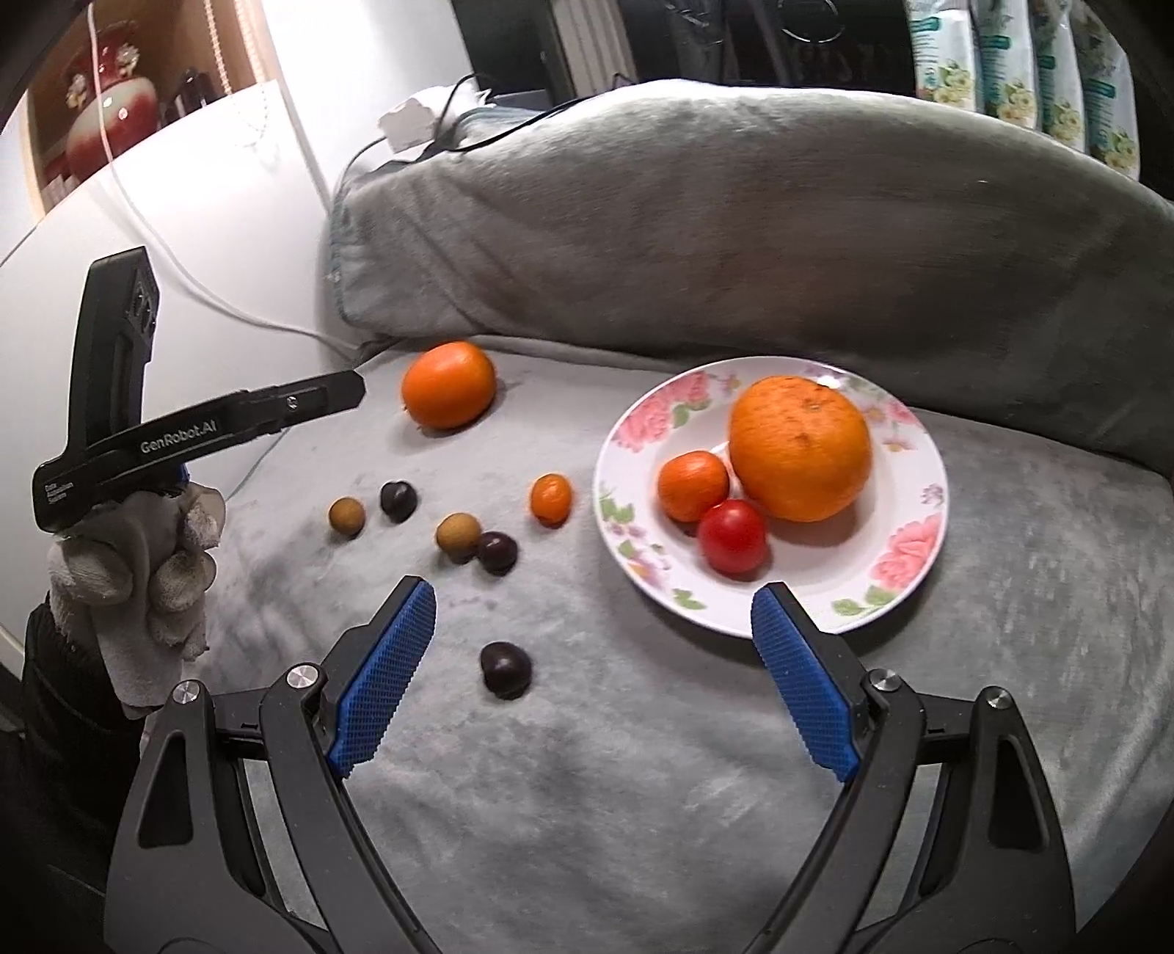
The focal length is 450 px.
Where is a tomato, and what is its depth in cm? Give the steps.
Location: (732, 536)
Endpoints: (711, 570), (758, 510)
Apparent span = √((758 - 711)² + (570 - 510)²) = 76 px
Actual span ≈ 3.3 cm
Distance = focal length · actual span / apparent span = 450 · 3.3 / 76 = 19.5 cm
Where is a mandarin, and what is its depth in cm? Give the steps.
Location: (692, 485)
Endpoints: (660, 510), (722, 459)
Apparent span = √((722 - 660)² + (510 - 459)²) = 80 px
Actual span ≈ 3.8 cm
Distance = focal length · actual span / apparent span = 450 · 3.8 / 80 = 21.4 cm
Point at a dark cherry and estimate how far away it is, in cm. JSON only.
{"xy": [505, 668], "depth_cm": 17.7}
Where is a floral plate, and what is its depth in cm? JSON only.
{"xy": [639, 426], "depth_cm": 25.2}
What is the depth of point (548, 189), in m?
0.26
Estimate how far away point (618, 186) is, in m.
0.24
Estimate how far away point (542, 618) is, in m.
0.21
